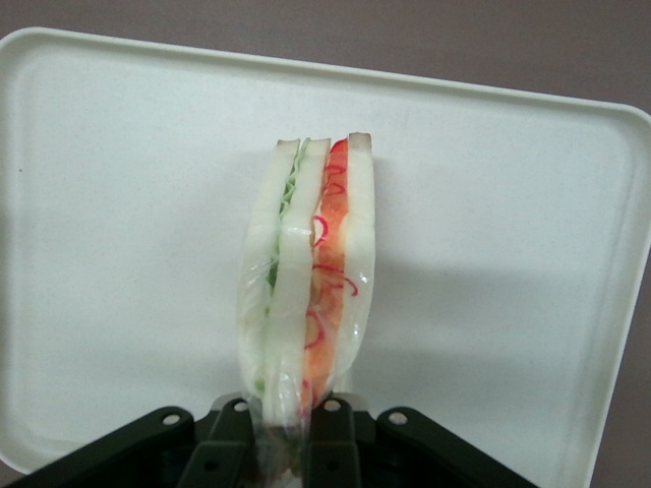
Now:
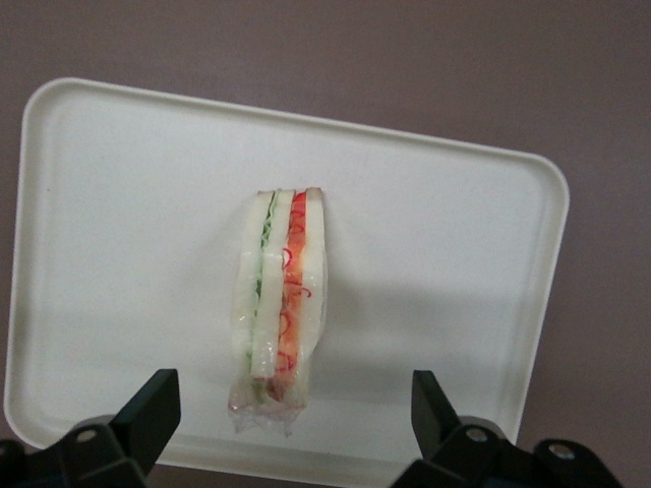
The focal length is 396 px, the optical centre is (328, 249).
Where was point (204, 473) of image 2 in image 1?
out of view
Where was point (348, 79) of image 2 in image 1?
[382, 18]
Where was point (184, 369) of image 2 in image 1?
[191, 380]
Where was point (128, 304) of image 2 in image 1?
[122, 305]
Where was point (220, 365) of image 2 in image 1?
[233, 375]
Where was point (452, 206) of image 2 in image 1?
[514, 176]
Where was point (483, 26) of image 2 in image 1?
out of view
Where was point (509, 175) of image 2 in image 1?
[588, 134]
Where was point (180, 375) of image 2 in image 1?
[187, 387]
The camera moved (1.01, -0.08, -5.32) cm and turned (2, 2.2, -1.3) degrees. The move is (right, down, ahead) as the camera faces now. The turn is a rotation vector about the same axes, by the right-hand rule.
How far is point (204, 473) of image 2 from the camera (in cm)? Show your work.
Match in image 1: out of view, so can't triangulate
Estimated depth ≈ 30.6 cm
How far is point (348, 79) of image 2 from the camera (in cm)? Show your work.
Match in image 1: (382, 18)
Lens distortion: small
Corrected for the turn = (382, 18) rotated by (-2, -2.2, 1.3) degrees = (371, 38)
Disparity in y = 38 - 79 = -41 px
Pixels from centre = 38 - 249 = -211 px
Depth = (focal length * move down - pixels from centre * move ahead) / disparity = (396 * (-0.08) - (-211) * (-5.32)) / (-41) = (-31.68 - 1122.52) / (-41) = -1154.2 / (-41) = 28.2 cm
